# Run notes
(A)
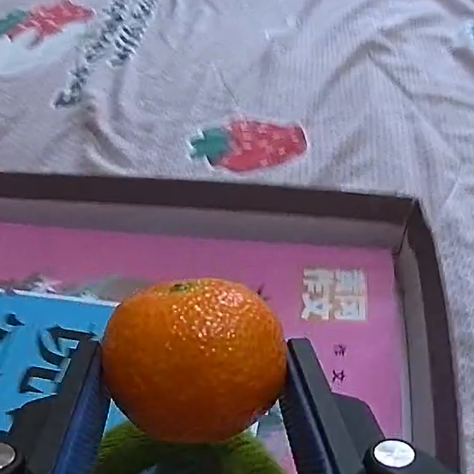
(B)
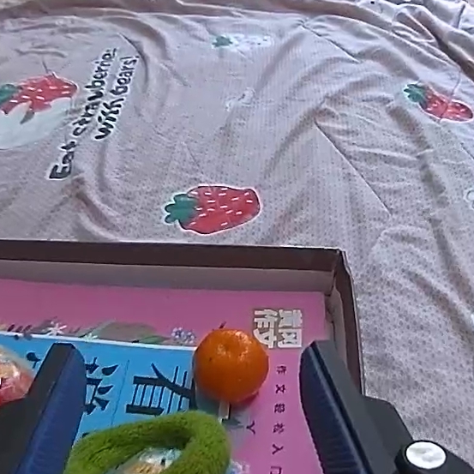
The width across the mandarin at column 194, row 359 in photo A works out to 3.8 centimeters.
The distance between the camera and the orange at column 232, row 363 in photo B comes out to 25.8 centimeters.
